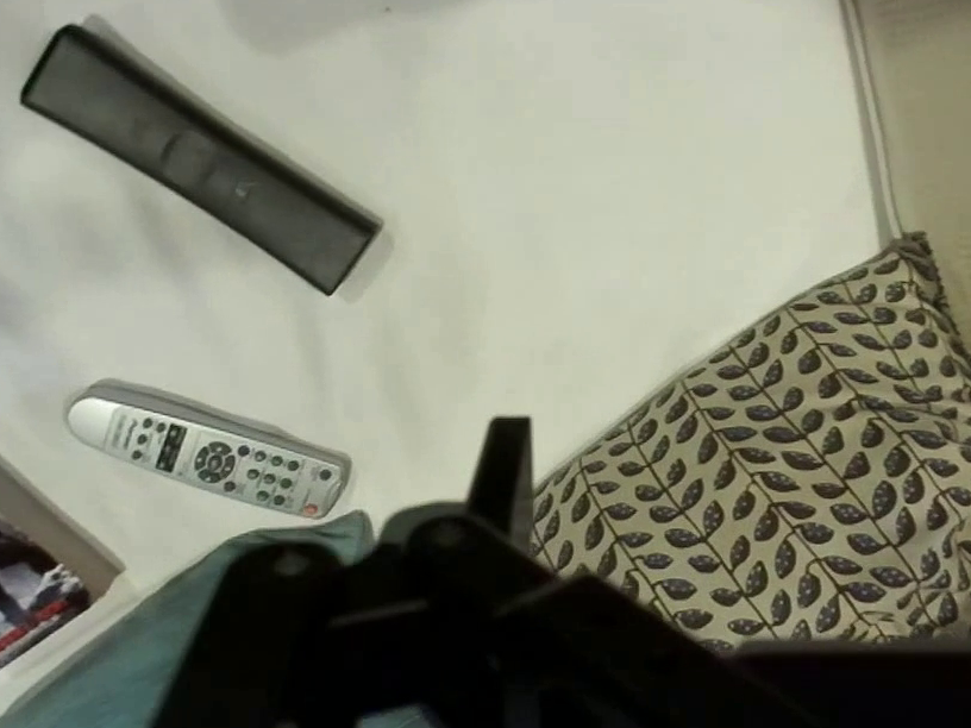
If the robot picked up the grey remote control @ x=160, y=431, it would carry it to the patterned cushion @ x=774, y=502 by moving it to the right in the frame.
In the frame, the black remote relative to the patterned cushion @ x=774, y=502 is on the left.
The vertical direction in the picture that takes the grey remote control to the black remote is up.
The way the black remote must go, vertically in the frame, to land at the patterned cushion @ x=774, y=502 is down.
